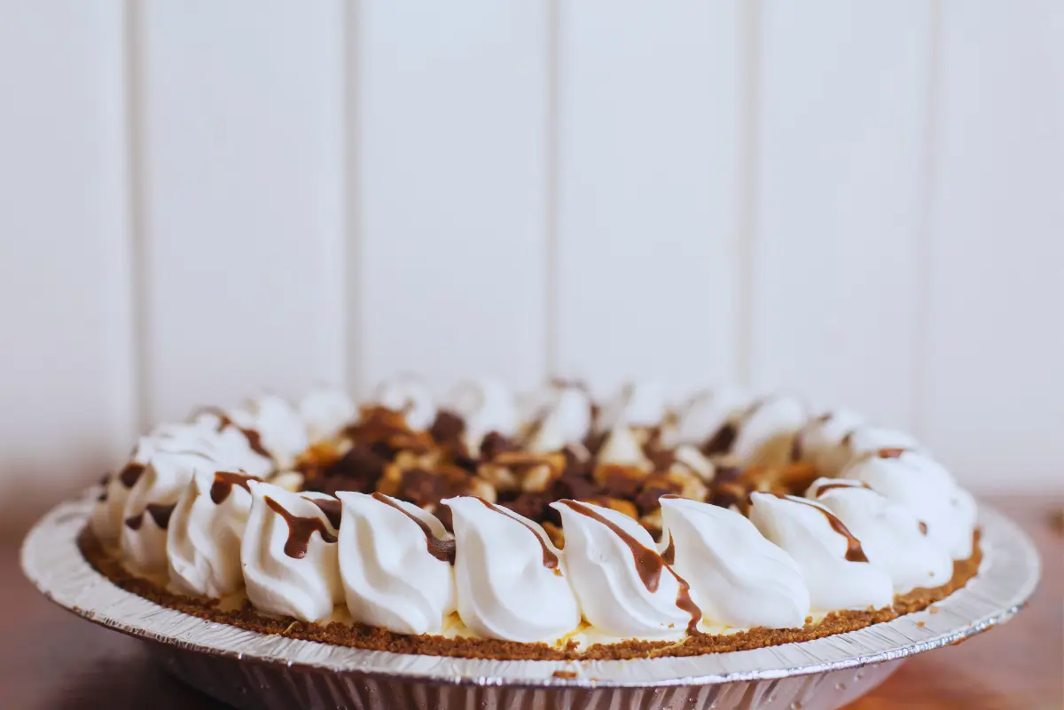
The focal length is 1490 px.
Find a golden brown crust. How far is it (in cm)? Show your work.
Pixel: (525, 649)
Opposite edges: (84, 553), (952, 591)
Apparent span = sqrt((952 - 84)**2 + (591 - 553)**2) = 869 px
Actual span ~ 21.5 cm
Depth = focal length * actual span / apparent span = 1490 * 21.5 / 869 = 36.9 cm
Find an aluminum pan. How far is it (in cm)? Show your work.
Pixel: (639, 673)
Opposite edges: (28, 576), (1012, 613)
Apparent span = sqrt((1012 - 28)**2 + (613 - 576)**2) = 985 px
Actual span ~ 24.3 cm
Depth = focal length * actual span / apparent span = 1490 * 24.3 / 985 = 36.8 cm
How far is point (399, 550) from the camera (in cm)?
37.3
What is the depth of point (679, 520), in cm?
37.9
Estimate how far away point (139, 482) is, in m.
0.43
